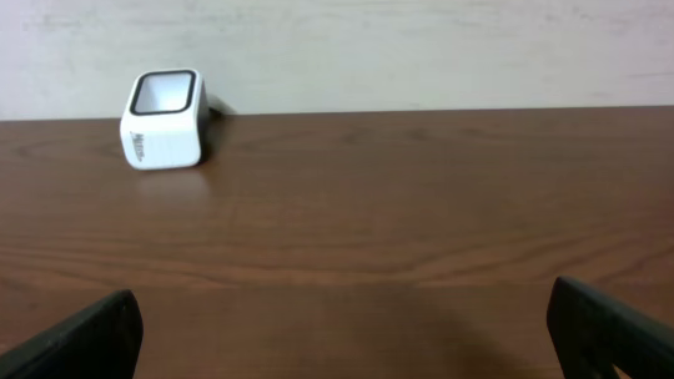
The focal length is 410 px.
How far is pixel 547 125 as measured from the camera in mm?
544

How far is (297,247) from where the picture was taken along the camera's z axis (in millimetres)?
359

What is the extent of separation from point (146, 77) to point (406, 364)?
0.45m

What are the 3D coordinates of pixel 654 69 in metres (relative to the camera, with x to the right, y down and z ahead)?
(0.447, -0.170, 0.559)

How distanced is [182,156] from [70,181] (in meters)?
0.13

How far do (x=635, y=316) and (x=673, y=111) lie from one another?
0.67 meters

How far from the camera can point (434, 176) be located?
17.61 inches

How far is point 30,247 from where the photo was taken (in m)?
0.37

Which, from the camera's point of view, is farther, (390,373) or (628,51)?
(628,51)

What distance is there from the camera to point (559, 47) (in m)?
0.55

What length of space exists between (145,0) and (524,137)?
529mm

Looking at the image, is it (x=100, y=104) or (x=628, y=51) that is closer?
(x=628, y=51)

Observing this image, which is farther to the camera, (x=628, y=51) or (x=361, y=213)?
(x=628, y=51)

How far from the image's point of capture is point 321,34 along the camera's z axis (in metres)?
0.54

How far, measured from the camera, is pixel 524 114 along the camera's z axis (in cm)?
57.7

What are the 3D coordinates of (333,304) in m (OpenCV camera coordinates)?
(-0.002, 0.086, 0.305)

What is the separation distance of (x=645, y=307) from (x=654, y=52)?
1.421 ft

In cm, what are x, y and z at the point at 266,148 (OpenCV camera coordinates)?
(-9.0, -5.2, 51.5)

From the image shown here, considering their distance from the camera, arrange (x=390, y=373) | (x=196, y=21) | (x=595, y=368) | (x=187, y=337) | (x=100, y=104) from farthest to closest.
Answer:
1. (x=100, y=104)
2. (x=196, y=21)
3. (x=187, y=337)
4. (x=390, y=373)
5. (x=595, y=368)

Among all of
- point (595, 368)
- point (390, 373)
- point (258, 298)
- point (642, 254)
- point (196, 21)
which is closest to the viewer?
point (595, 368)

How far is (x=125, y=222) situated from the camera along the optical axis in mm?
398

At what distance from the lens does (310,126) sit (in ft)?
1.85

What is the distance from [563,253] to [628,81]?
1.265 feet
